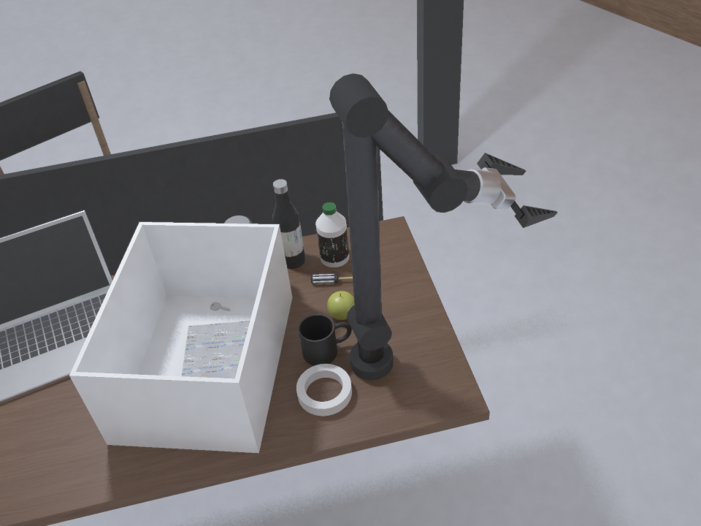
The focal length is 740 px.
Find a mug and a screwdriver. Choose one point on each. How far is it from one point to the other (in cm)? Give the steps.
Mug: pixel (318, 332), depth ≈ 156.4 cm
Screwdriver: pixel (327, 279), depth ≈ 168.6 cm
Offset in the image plane ≈ 10.9 cm
Depth offset = 168.6 − 156.4 = 12.2 cm
Total distance = √(offset in the image plane² + depth offset²) = √(10.9² + 12.2²) = 16.4 cm
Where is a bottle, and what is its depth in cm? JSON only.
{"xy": [288, 226], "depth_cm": 165.1}
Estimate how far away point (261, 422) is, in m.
1.406
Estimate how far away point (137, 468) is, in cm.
138.9
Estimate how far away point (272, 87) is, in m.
4.085
